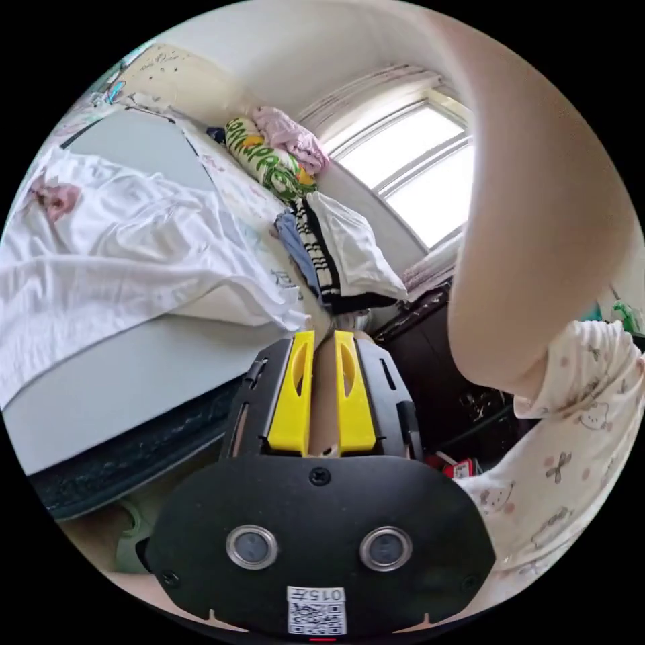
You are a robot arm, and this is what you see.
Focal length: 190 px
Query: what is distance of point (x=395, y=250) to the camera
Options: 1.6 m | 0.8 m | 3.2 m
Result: 1.6 m
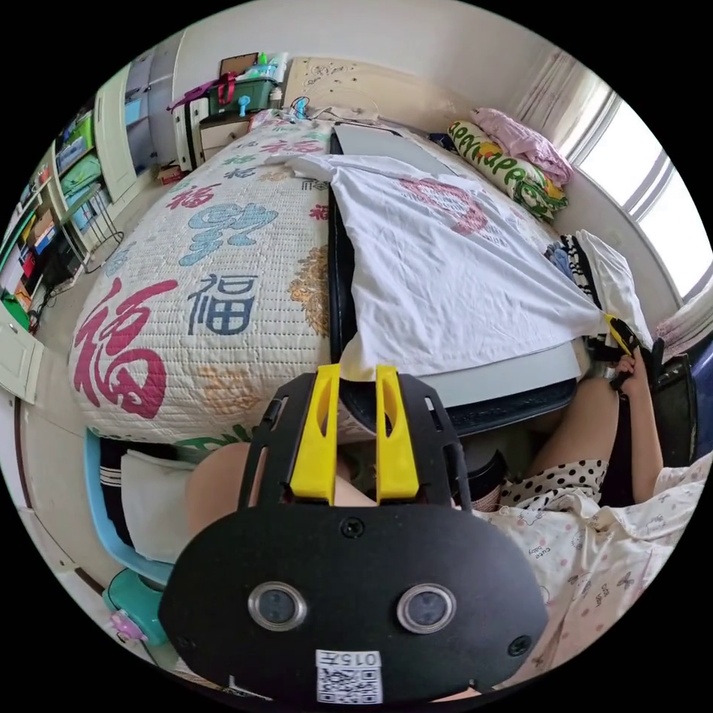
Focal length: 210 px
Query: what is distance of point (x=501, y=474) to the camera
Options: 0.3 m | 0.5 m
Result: 0.5 m
